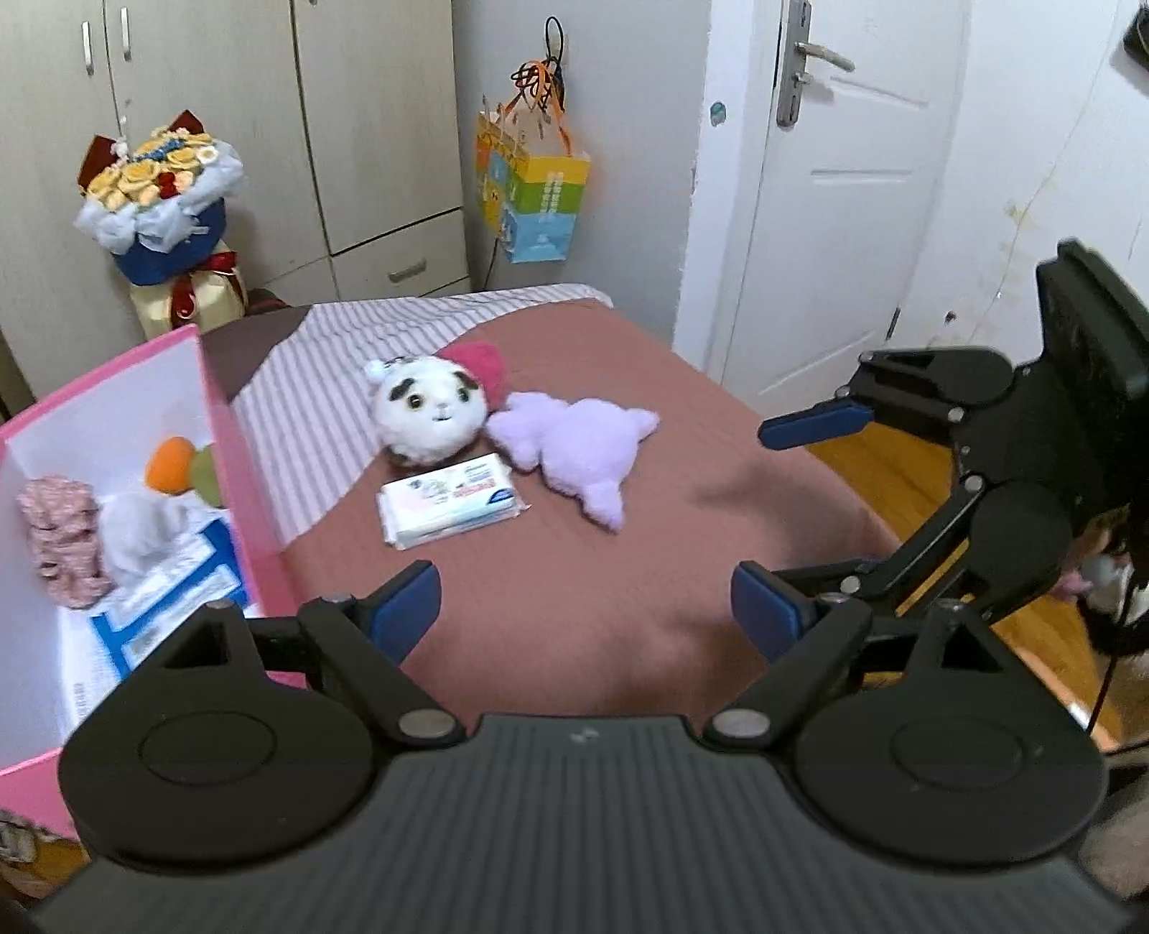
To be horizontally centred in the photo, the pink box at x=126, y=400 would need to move right.
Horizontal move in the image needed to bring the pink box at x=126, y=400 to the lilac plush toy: right.
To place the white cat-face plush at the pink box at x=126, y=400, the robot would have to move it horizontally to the left in the image.
